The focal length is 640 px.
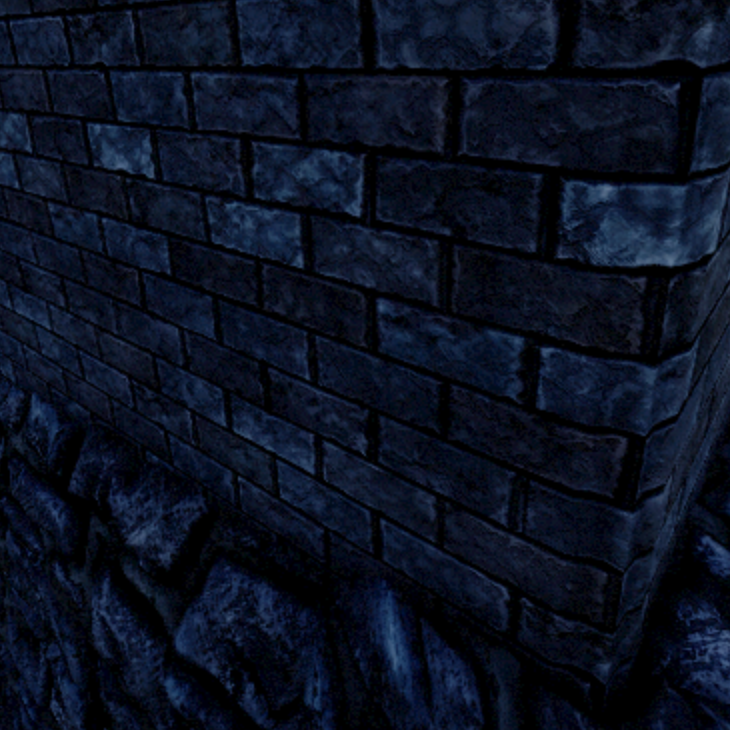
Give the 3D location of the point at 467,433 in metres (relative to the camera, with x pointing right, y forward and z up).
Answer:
(0.24, 1.74, -0.16)

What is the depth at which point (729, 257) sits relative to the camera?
1609 millimetres

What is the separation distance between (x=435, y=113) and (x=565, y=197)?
326mm

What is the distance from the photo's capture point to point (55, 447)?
3326 millimetres

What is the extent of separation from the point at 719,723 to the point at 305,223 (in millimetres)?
1592

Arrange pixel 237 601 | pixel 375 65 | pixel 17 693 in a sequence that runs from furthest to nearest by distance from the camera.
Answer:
1. pixel 17 693
2. pixel 237 601
3. pixel 375 65

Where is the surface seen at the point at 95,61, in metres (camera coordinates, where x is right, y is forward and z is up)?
(-0.93, 1.96, 1.04)

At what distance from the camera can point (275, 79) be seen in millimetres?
1567

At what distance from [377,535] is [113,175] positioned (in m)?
1.54

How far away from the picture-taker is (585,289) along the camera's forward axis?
4.51ft

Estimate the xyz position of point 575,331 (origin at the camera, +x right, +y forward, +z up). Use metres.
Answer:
(0.43, 1.43, 0.08)

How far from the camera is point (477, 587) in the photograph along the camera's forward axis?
1.97 m

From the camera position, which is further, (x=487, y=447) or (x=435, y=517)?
(x=435, y=517)

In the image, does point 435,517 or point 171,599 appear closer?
point 435,517

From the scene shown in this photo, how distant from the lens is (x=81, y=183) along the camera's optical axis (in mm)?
2333

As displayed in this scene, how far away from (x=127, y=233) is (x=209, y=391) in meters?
0.68

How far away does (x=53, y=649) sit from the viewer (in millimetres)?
3979

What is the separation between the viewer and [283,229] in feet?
5.89

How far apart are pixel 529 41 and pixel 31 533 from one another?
3.78 metres

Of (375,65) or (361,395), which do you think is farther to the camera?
(361,395)

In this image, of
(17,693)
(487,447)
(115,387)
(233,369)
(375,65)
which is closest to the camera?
(375,65)

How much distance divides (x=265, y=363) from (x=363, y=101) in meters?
0.96

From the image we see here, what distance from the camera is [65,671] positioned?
386cm
